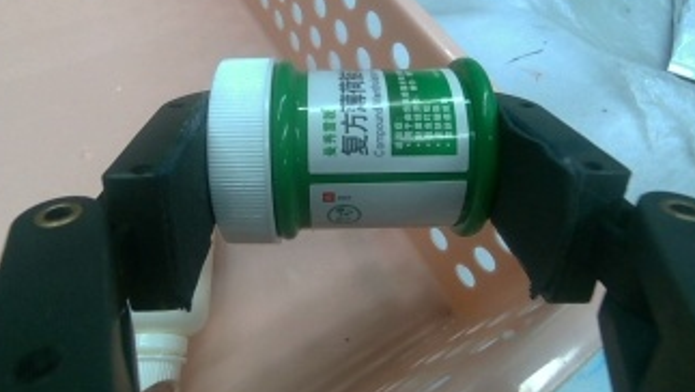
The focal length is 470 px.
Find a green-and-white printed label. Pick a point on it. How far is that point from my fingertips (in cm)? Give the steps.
Where the fingertips would meet: pixel (343, 137), depth ≈ 10.8 cm
Green-and-white printed label: pixel (388, 119), depth ≈ 8.6 cm
Ahead = object depth - fingertip depth = 8.6 - 10.8 = -2.2 cm
Right of the fingertips ≈ 0.7 cm
Down from the fingertips ≈ -0.2 cm
Straight-line distance = √(ahead² + right² + down²) = √((-2.2)² + 0.7² + (-0.2)²) = 2.3 cm
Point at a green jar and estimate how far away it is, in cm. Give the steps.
Pixel: (349, 149)
Edges: (209, 150), (495, 150)
Size in pixels = 495 - 209 = 286 px
Real size ≈ 5.1 cm
Depth = focal length · real size / size in pixels = 470 · 5.1 / 286 = 8.4 cm
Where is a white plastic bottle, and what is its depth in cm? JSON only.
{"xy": [166, 328], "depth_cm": 13.7}
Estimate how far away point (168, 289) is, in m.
0.07
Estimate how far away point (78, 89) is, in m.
0.21
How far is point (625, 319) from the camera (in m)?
0.06
